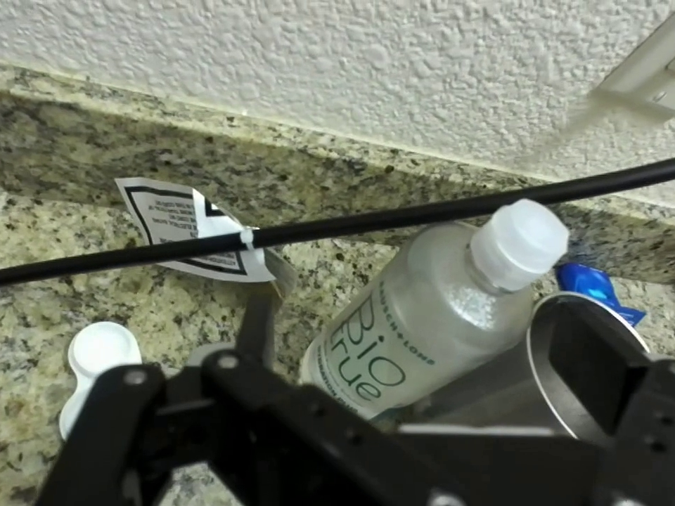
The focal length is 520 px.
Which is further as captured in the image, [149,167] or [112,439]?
[149,167]

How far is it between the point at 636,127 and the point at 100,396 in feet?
1.137

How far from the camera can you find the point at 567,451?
93mm

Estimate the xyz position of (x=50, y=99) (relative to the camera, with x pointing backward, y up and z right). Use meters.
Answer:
(-0.235, 0.071, -0.132)

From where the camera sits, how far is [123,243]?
0.297 m

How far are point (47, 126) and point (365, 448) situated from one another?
23.9cm

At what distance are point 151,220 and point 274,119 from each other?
87 millimetres

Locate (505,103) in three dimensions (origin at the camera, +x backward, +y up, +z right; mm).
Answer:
(-296, 85, 95)

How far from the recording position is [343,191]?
0.318m

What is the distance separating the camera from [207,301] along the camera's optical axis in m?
0.298

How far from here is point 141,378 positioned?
0.104 meters

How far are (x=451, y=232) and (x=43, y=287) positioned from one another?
207 millimetres

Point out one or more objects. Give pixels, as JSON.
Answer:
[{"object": "black cord", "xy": [332, 228]}]

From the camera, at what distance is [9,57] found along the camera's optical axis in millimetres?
233

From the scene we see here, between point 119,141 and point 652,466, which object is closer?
point 652,466

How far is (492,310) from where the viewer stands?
0.645 feet

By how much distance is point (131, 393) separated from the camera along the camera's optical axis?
3.94 inches
